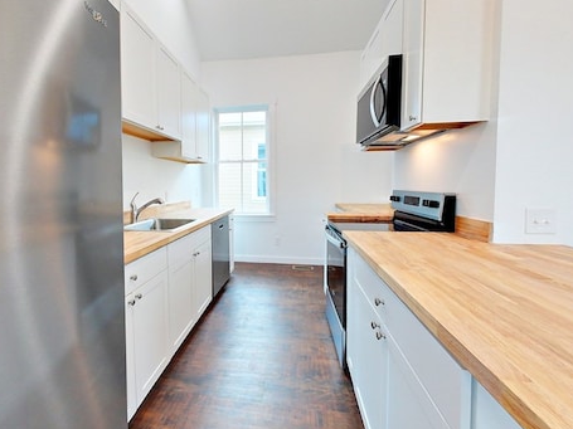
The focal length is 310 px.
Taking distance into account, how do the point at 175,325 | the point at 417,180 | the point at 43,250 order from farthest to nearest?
the point at 417,180 → the point at 175,325 → the point at 43,250

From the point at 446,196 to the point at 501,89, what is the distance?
0.57 m

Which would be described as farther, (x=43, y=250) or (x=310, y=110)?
(x=310, y=110)

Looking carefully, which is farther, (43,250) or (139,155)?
(139,155)

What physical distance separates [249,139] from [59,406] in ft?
13.2

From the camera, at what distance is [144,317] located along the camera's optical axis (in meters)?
1.45

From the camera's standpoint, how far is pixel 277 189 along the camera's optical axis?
4316 millimetres

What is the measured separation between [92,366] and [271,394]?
1.15 metres

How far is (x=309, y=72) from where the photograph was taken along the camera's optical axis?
4.12 m

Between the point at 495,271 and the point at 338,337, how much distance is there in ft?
4.07

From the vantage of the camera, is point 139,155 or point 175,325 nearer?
point 175,325

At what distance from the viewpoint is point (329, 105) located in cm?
415

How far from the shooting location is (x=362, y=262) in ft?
4.75

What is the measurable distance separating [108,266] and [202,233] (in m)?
1.55

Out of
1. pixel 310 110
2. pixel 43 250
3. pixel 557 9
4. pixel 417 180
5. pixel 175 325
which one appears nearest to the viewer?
pixel 43 250

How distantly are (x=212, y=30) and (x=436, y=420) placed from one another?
441cm

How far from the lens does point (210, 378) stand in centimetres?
182

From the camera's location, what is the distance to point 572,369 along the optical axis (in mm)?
528

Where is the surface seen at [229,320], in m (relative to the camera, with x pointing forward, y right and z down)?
(2.57, -0.50, 0.88)

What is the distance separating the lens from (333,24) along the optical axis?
148 inches

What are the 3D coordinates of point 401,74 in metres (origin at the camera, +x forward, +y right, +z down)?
(1.72, 0.61, -0.77)

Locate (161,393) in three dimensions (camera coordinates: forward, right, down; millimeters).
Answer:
(1655, -700, 981)

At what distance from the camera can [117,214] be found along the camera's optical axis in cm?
95
